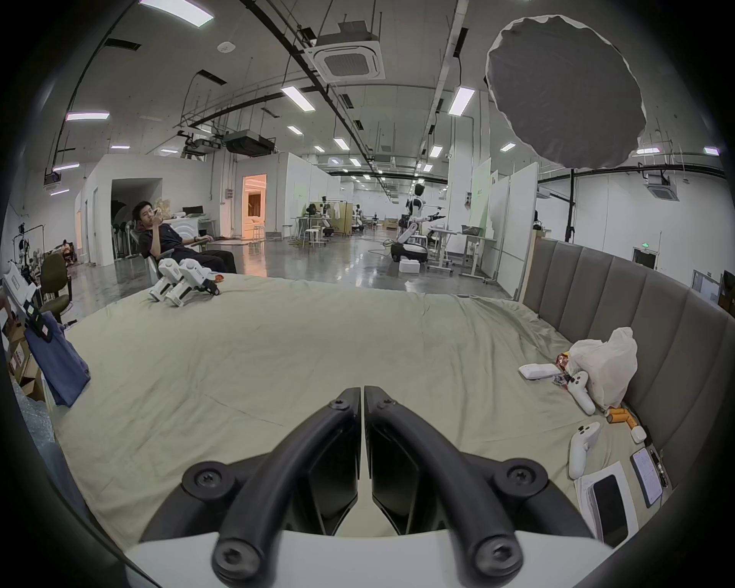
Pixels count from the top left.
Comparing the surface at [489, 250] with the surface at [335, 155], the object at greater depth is the surface at [335, 155].
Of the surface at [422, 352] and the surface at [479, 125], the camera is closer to the surface at [422, 352].
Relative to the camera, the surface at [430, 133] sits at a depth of 18.0 ft.
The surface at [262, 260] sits 13.1 ft from the camera.
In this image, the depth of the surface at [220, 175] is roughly 17.9 ft.
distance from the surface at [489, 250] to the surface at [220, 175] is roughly 26.3 ft
